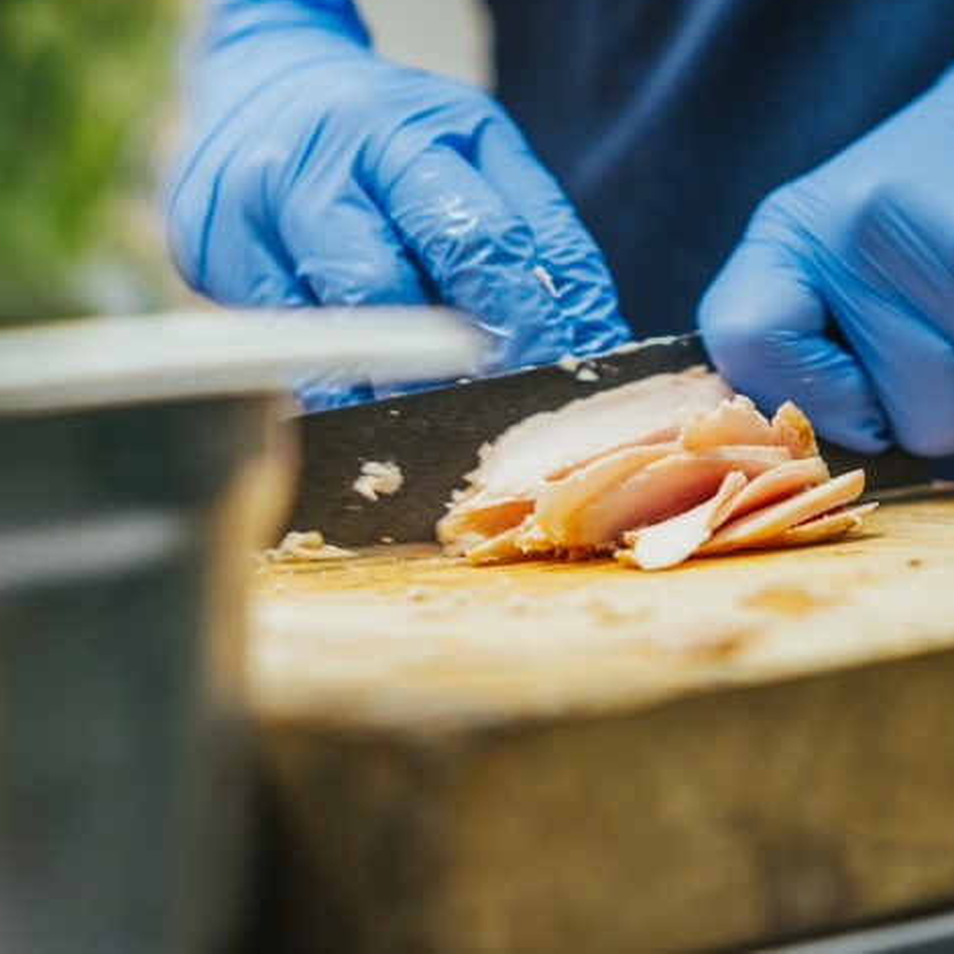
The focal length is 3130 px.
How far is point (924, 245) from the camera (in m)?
0.924
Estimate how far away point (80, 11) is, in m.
0.571
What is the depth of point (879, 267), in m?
0.936
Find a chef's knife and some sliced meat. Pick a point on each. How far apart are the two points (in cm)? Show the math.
Chef's knife: pixel (505, 401), depth ~ 89.5 cm
Sliced meat: pixel (651, 481), depth ~ 84.0 cm
Offset across the image ~ 4.6 cm
Depth offset = 89.5 - 84.0 = 5.5 cm
Total distance = sqrt(offset across the image**2 + depth offset**2) = sqrt(4.6**2 + 5.5**2) = 7.2 cm
